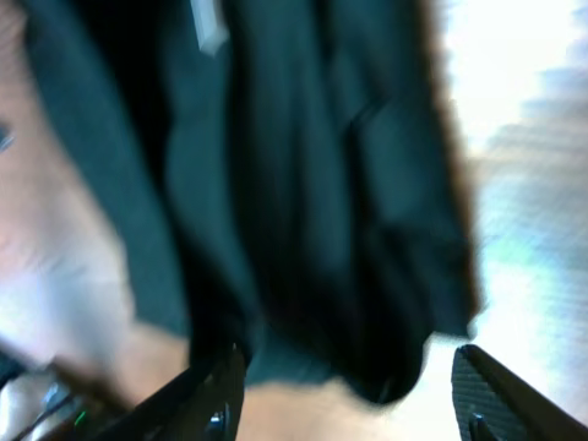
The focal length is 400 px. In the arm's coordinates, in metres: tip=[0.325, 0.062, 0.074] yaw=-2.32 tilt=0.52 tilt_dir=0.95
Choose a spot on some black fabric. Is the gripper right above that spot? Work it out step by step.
Black fabric: pixel (259, 152)
Going straight down, the gripper lands at: (448, 223)
Gap right in the picture ≈ -0.091 m
Gap up in the picture ≈ 0.015 m
Picture right, in the arm's axes = (cos(yaw), sin(yaw)) = (cos(-2.32), sin(-2.32)) = (-0.681, -0.732)
Picture up, in the arm's axes = (-sin(yaw), cos(yaw)) = (0.732, -0.681)
Move = gap right × picture right + gap up × picture up = -0.091 × (-0.681, -0.732) + 0.015 × (0.732, -0.681) = (0.073, 0.056) m
New position = tip + move = (0.325, 0.062) + (0.073, 0.056) = (0.398, 0.118) m
Distance to move = √(0.073² + 0.056²) = 0.092 m
Lined up (within 0.02 m)? 0.092 ≥ 0.02, so no
